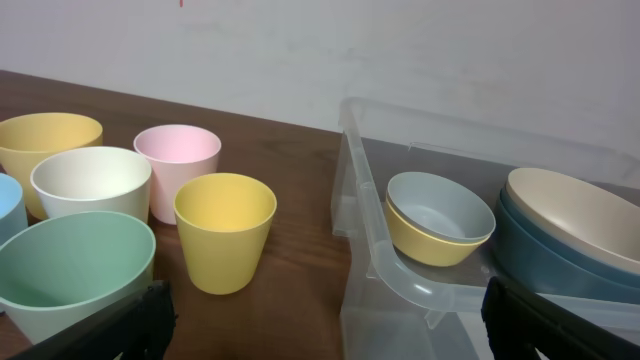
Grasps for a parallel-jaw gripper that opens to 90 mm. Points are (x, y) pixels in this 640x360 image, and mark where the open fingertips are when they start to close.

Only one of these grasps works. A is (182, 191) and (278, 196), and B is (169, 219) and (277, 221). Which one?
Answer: B

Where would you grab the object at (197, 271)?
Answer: [[166, 225], [279, 226]]

